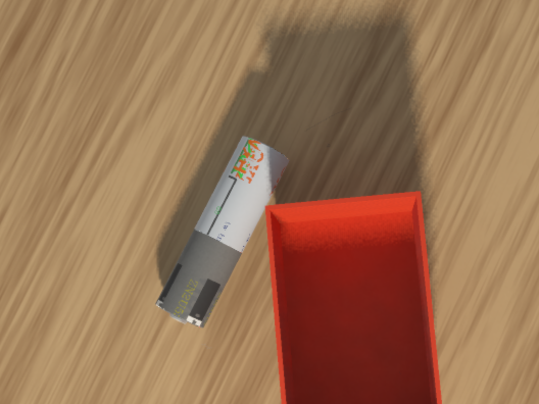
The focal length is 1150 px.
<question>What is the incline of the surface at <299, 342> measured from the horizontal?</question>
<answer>0 deg.</answer>
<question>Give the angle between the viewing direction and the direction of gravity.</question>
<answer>9 deg.</answer>
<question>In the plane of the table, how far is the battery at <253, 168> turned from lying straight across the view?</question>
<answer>63 deg.</answer>
